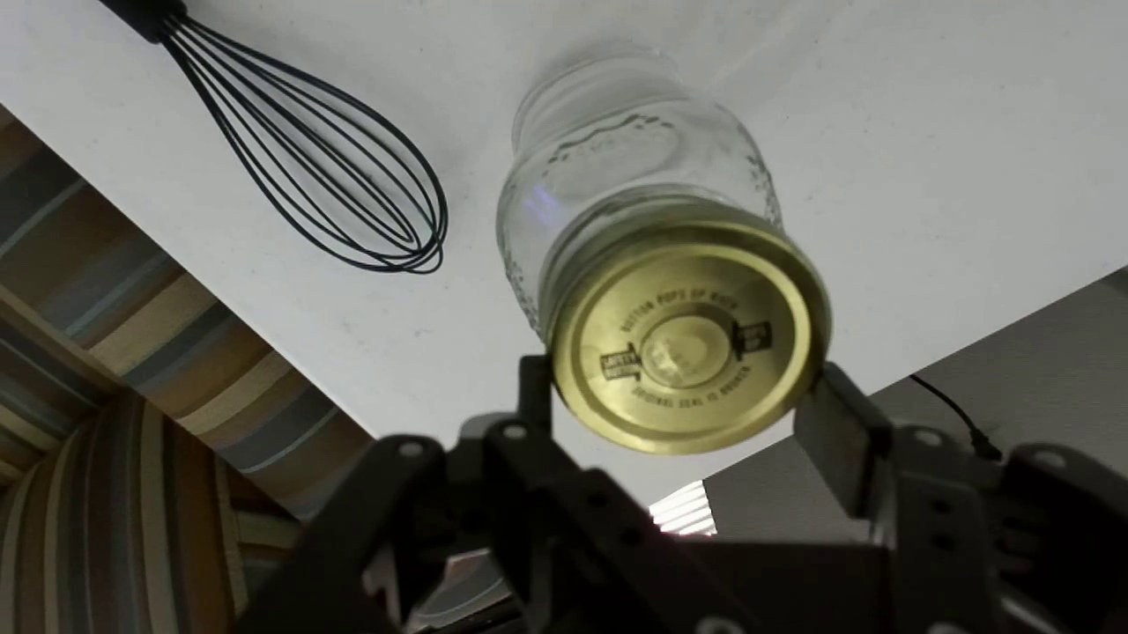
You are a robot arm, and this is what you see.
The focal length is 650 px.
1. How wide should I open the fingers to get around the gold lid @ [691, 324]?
6.4 cm
